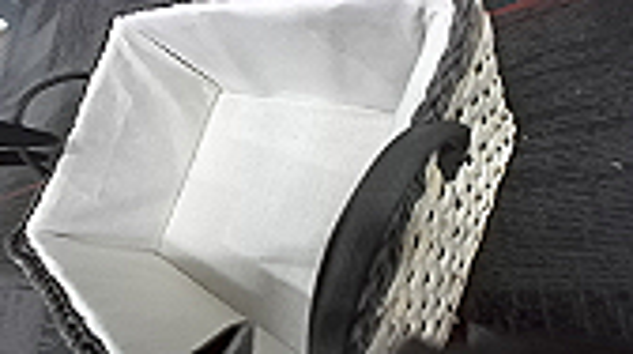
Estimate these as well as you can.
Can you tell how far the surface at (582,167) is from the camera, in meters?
Approx. 0.243 m
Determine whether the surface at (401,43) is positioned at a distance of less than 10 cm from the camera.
Nope
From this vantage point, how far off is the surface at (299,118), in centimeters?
Approx. 38.0 cm
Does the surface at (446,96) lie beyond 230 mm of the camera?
Nope
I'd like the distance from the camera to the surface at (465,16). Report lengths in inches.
Approx. 5.5 in
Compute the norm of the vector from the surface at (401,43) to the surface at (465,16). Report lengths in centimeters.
Approx. 6.1 cm
